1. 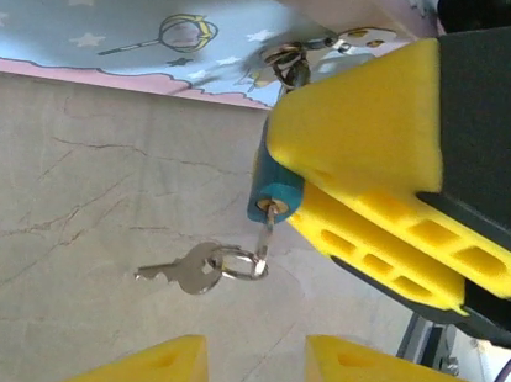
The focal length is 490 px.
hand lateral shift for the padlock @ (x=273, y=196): 0.004 m right
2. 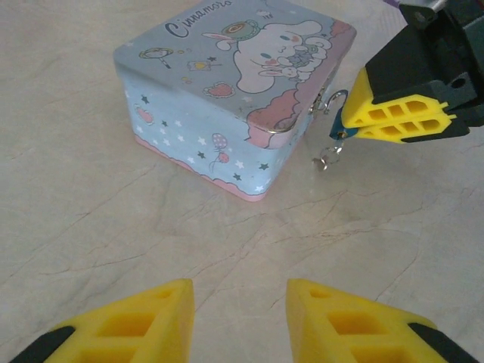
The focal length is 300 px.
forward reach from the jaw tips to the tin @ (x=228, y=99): 0.113 m
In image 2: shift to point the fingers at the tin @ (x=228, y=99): 0.006 m left; 0.039 m up
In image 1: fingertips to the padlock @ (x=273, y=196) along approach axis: 0.030 m
